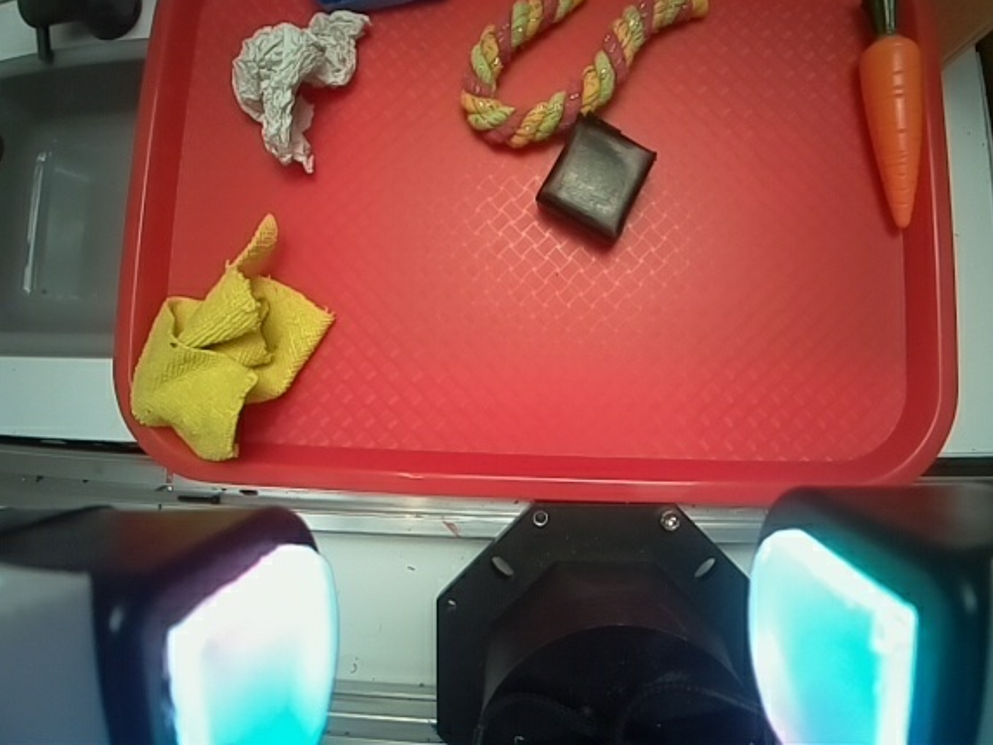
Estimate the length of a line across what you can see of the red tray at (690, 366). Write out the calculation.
Physical span ≈ 41.0 cm
Edge pixels: (129, 209), (950, 209)
Span in the image = 950 − 129 = 821 px
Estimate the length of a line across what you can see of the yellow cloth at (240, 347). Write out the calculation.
Physical span ≈ 7.2 cm
Edge pixels: (175, 296), (288, 385)
Span in the image = √((288 − 175)² + (385 − 296)²) = 144 px
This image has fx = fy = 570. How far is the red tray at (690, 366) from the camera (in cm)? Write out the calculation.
Distance from the camera = focal length × physical span ÷ span in the image = 570 × 41.0 ÷ 821 = 28.5 cm
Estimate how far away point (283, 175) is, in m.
0.29
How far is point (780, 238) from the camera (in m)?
0.28
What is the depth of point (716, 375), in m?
0.28
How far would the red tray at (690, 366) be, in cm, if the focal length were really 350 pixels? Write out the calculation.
Distance from the camera = focal length × physical span ÷ span in the image = 350 × 41.0 ÷ 821 = 17.5 cm
